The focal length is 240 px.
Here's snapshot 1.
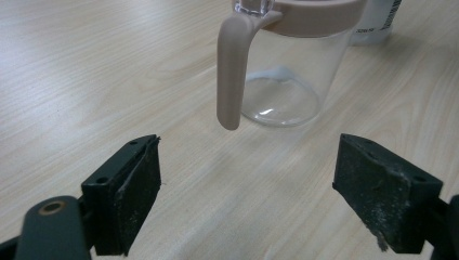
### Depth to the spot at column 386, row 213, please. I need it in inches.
2.5 in, roughly.

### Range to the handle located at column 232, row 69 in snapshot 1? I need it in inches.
About 4.8 in.

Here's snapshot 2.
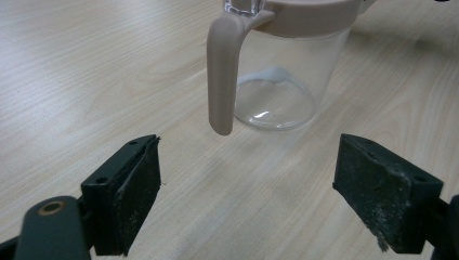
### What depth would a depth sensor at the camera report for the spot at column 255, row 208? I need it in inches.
The camera is 5.4 in from the spot at column 255, row 208.

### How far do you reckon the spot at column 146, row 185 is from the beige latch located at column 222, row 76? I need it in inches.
It's about 2.5 in.

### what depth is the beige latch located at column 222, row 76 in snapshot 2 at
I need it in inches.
4.6 in or so.

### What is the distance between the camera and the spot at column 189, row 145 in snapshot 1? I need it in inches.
About 6.7 in from the camera.

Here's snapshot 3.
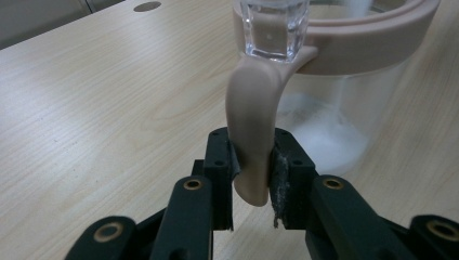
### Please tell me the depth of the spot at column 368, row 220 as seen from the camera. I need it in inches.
It's roughly 2.1 in from the lens.

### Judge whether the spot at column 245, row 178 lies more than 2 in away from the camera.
yes

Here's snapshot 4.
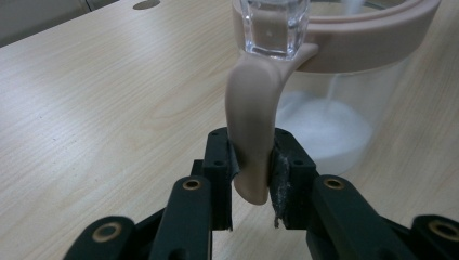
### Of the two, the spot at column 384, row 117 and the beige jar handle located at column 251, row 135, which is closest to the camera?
That would be the beige jar handle located at column 251, row 135.

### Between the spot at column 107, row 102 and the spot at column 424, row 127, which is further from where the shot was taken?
The spot at column 107, row 102, I'd say.

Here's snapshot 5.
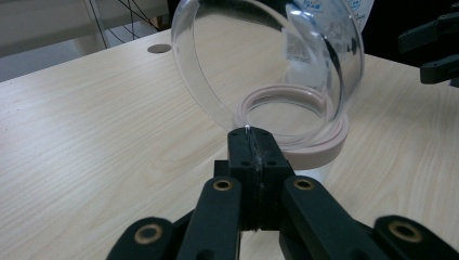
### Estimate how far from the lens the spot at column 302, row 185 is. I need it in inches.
Its depth is about 3.0 in.

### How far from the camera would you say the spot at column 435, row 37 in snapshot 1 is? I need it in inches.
About 11.1 in from the camera.

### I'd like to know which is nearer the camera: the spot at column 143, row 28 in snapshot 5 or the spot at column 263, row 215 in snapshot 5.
Pretty sure it's the spot at column 263, row 215 in snapshot 5.

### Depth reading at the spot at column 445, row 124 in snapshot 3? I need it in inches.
The spot at column 445, row 124 in snapshot 3 sits about 6.2 in away.

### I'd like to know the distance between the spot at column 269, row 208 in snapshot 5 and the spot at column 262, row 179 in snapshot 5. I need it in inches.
Estimated: 0.4 in.

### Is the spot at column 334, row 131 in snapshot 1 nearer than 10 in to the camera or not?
yes

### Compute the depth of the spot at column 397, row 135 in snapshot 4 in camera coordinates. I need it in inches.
It's 6.1 in away.

